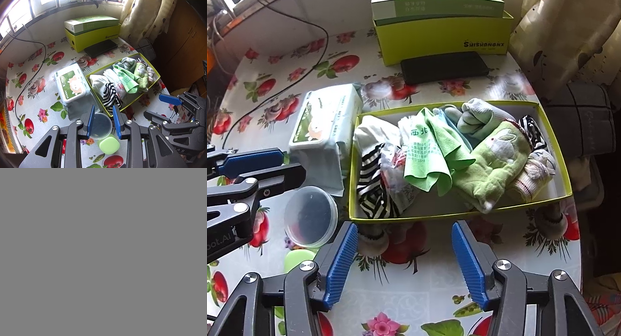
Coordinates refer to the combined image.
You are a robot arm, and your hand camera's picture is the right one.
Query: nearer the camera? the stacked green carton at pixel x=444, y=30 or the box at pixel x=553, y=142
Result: The box.
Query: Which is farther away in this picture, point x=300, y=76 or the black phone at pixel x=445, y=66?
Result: Point x=300, y=76.
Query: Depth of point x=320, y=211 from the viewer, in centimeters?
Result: 20 centimeters.
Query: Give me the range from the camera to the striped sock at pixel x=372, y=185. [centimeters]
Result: 23 centimeters.
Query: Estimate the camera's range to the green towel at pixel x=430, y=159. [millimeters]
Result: 198 millimeters.
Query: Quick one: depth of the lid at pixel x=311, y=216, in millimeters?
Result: 200 millimeters.
